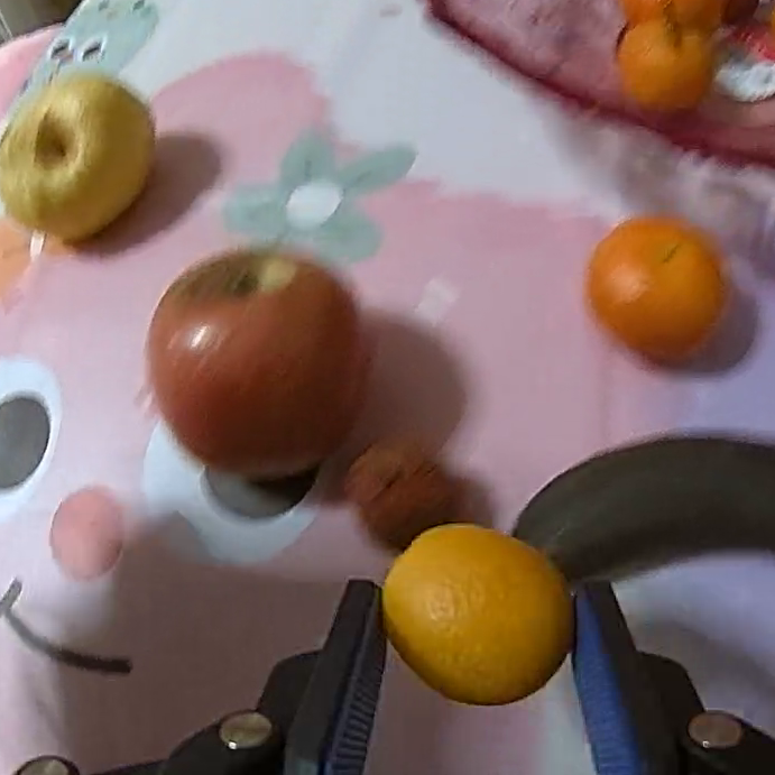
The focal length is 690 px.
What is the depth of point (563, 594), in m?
0.119
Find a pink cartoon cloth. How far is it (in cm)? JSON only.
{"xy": [476, 233], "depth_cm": 23.6}
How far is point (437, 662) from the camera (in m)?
0.111
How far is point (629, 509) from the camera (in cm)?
17.4
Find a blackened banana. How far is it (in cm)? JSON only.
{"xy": [756, 508], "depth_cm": 16.9}
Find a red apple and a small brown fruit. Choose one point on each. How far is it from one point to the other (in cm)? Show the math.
Red apple: at (254, 359), depth ≈ 16.4 cm
Small brown fruit: at (399, 494), depth ≈ 17.7 cm
Offset in the image plane ≈ 4.9 cm
Depth offset = 17.7 - 16.4 = 1.3 cm
Total distance = sqrt(offset in the image plane^2 + depth offset^2) = sqrt(4.9^2 + 1.3^2) = 5.1 cm
